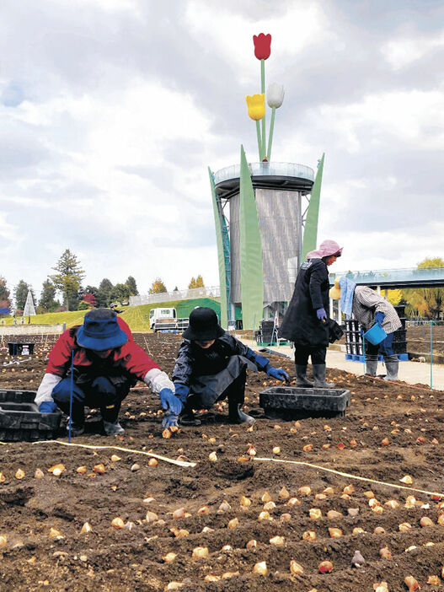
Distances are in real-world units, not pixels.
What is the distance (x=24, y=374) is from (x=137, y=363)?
462 cm

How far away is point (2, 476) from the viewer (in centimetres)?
261

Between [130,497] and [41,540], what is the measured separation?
1.96 ft

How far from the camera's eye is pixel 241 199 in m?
32.7

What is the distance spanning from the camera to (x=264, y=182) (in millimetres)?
34688

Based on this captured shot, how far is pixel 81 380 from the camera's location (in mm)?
3732

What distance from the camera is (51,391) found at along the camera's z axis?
3717mm

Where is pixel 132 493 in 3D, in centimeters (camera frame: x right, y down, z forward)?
(-44, 98, 252)

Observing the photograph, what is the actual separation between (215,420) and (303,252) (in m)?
31.7

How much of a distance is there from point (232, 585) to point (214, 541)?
0.33 m

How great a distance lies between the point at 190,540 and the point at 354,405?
3.46 metres

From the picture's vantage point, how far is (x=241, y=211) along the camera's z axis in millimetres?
32969

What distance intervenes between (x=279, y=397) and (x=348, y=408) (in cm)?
93

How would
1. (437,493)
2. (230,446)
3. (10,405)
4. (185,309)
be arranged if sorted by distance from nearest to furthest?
(437,493)
(230,446)
(10,405)
(185,309)

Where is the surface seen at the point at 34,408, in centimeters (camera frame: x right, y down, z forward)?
(-144, 87, 392)

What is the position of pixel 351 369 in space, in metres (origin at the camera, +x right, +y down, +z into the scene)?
(2.32, 1.32, 9.09)

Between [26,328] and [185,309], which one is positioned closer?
[26,328]

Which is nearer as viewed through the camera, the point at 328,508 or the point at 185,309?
the point at 328,508

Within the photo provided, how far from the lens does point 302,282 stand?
604cm

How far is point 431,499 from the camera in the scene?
2.43 meters

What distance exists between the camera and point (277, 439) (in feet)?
11.3

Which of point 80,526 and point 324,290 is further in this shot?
point 324,290

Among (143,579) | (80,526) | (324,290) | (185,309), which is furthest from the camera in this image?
(185,309)
